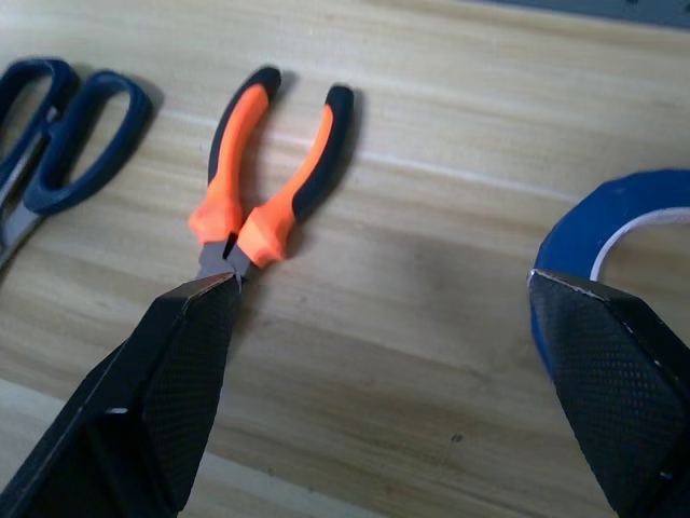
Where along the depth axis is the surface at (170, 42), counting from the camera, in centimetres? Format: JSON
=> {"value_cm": 22.1}
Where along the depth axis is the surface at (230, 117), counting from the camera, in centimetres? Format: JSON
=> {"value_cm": 18.5}
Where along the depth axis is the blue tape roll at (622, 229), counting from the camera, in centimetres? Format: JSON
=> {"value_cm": 16.5}
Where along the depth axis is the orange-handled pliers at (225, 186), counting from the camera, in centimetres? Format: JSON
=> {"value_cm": 17.4}
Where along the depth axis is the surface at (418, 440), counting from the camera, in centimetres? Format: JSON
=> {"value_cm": 15.5}
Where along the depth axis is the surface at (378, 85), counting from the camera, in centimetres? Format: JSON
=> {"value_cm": 20.2}
